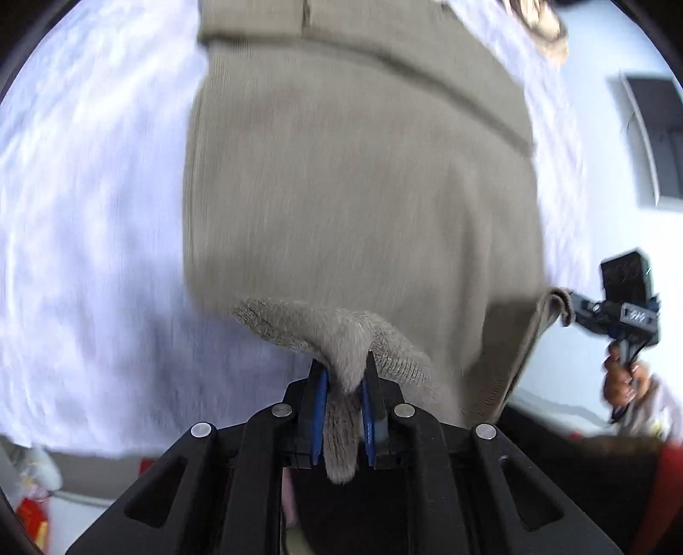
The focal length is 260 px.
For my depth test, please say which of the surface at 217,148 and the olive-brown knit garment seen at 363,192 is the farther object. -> The olive-brown knit garment seen at 363,192.
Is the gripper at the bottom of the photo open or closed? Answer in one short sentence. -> It is closed on a bunched-up piece of cloth.
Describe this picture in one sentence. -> A black gripper pinches the edge of a greyish-brown garment lying on a pale, rumpled cover, while a hand on the right holds another gripper that grips the same garment.
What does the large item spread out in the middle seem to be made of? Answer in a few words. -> Soft knitted fabric
